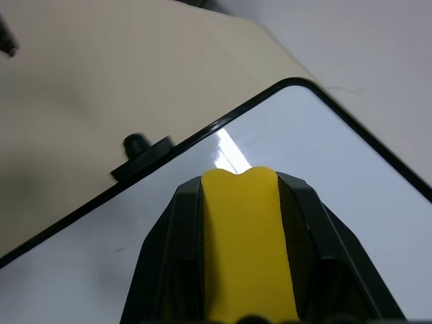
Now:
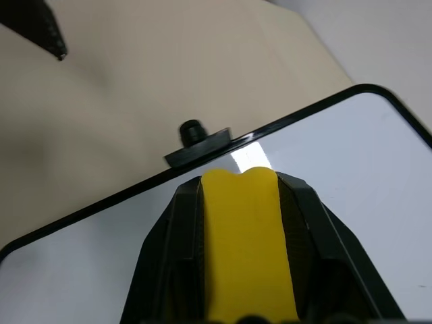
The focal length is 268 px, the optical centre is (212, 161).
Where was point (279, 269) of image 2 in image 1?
moved
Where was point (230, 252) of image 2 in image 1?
moved
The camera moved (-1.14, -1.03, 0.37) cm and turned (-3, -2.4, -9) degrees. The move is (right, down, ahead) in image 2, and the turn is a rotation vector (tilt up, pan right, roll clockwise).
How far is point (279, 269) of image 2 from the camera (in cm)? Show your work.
In image 1: it moved, so can't triangulate
Depth ~ 8.0 cm
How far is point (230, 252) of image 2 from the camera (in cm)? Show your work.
In image 1: it moved, so can't triangulate
Depth ~ 8.3 cm
